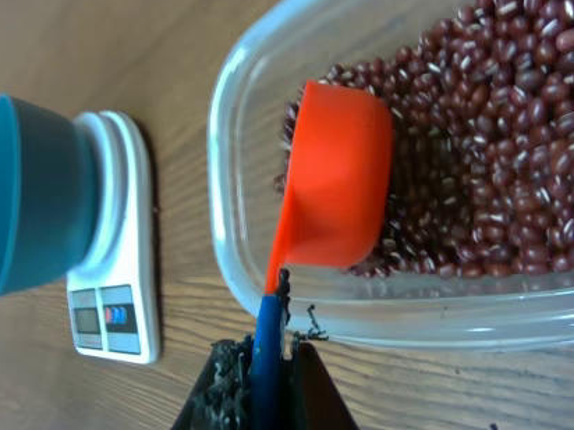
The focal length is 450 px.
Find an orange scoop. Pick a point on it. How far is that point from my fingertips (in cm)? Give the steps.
Where the fingertips would meet: pixel (279, 366), depth: about 9.5 cm
Orange scoop: pixel (342, 148), depth: about 13.5 cm
Forward = object depth - fingertip depth = 13.5 - 9.5 = 4.0 cm
Right of the fingertips: about 1.9 cm
Down from the fingertips: about -5.0 cm
Distance = sqrt(forward^2 + right^2 + down^2) = sqrt(4.0^2 + 1.9^2 + (-5.0)^2) = 6.7 cm
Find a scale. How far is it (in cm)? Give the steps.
Location: (112, 301)
Edges: (103, 111), (115, 359)
Size in the image = sqrt((115 - 103)^2 + (359 - 111)^2) = 248 px
Physical size: about 21.2 cm
Depth = focal length * physical size / size in the image = 450 * 21.2 / 248 = 38.5 cm
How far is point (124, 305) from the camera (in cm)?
36.3
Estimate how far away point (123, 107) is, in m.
0.443
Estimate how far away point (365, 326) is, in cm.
13.2
